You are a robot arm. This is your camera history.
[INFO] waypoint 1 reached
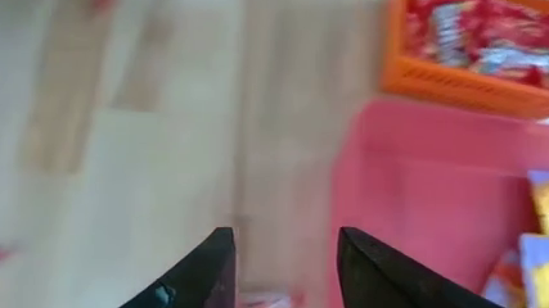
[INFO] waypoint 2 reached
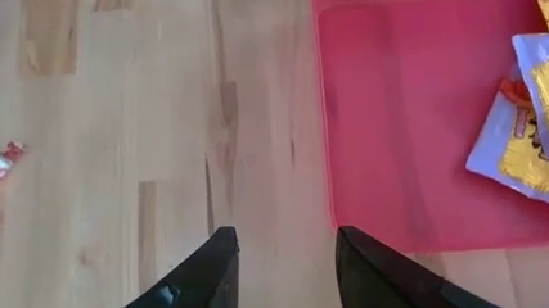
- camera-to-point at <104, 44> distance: 0.29 metres
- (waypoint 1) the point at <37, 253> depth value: 0.24 metres
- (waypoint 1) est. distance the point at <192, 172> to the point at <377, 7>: 0.20 metres
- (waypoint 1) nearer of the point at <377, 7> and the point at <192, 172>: the point at <192, 172>
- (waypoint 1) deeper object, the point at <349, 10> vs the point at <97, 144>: the point at <349, 10>
